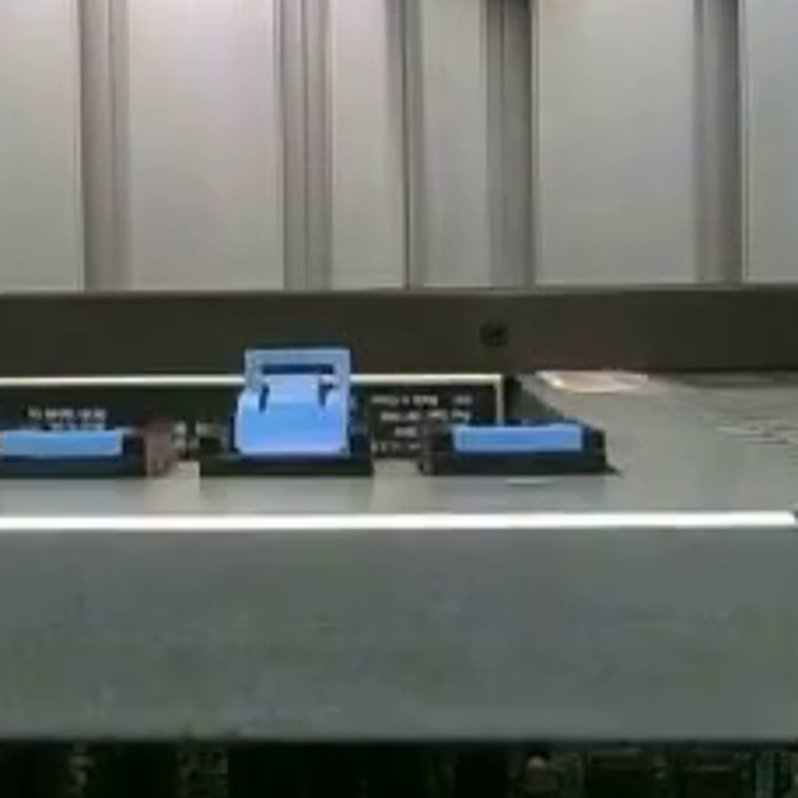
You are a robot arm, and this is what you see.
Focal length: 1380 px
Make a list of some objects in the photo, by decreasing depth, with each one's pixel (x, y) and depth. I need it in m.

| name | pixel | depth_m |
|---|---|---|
| blue latch | [292, 404] | 0.135 |
| blue latch | [467, 439] | 0.122 |

